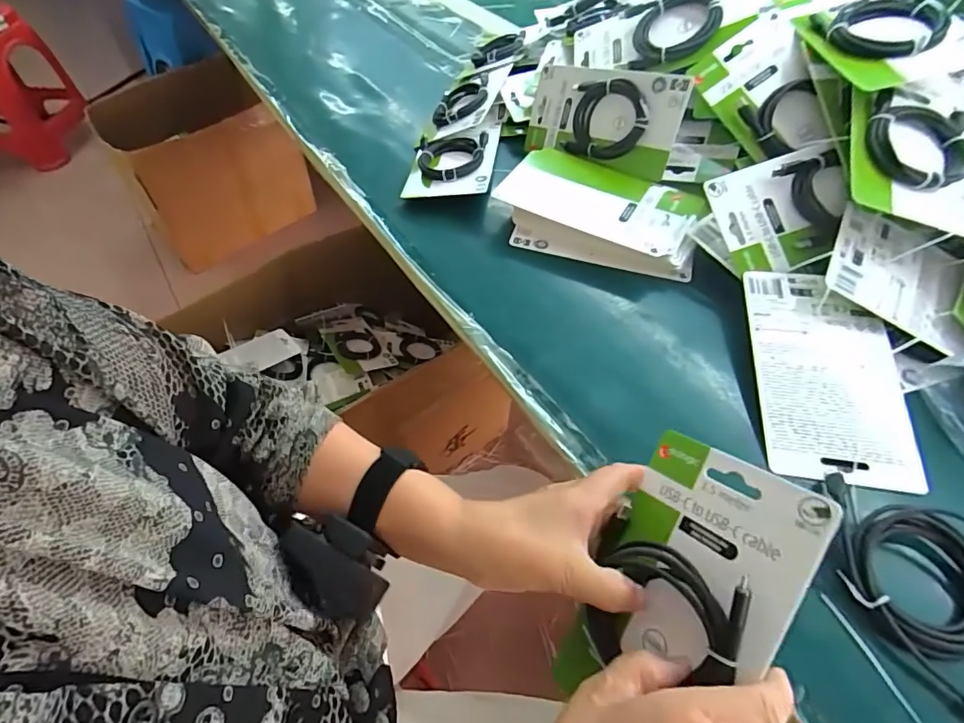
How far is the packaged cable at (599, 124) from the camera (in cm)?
56.3
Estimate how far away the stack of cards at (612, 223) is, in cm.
53.5
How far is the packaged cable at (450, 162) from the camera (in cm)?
60.9
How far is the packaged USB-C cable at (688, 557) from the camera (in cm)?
27.8
